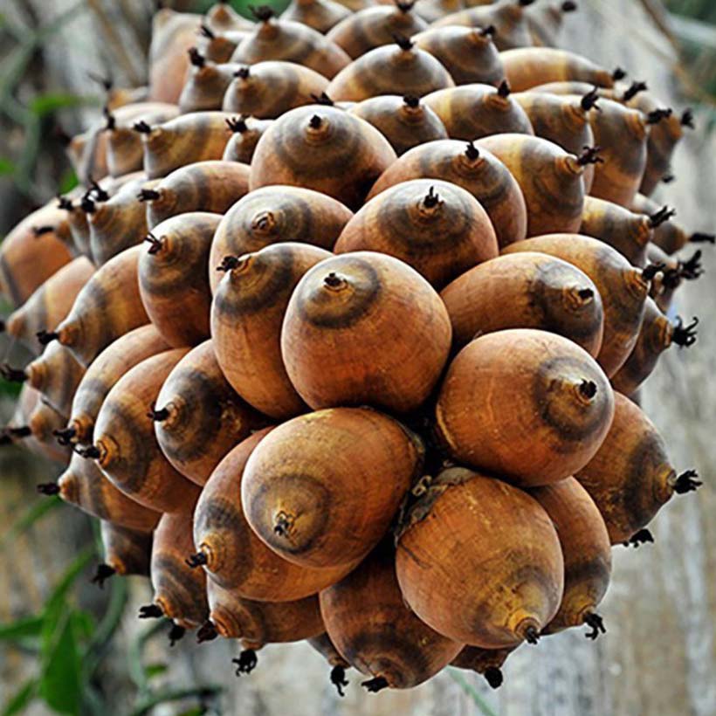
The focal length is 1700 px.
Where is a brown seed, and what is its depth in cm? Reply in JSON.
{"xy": [481, 562], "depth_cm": 48.2}
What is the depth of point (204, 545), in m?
0.512
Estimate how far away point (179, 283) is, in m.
0.562
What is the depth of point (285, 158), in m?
0.565
